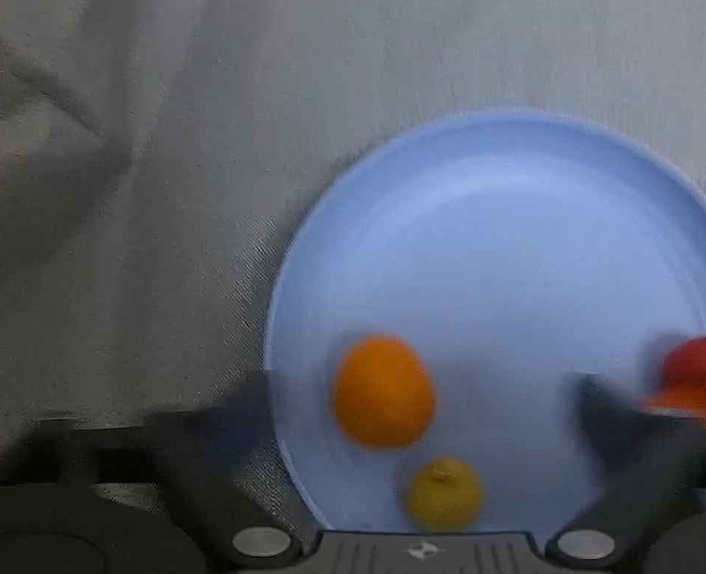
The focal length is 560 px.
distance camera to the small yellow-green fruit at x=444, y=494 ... 16.2 centimetres
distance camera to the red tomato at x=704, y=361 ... 16.8 centimetres
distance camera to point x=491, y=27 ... 24.8 centimetres
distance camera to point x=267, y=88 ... 24.6 centimetres
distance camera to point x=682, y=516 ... 5.8 centimetres
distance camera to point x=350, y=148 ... 23.1 centimetres
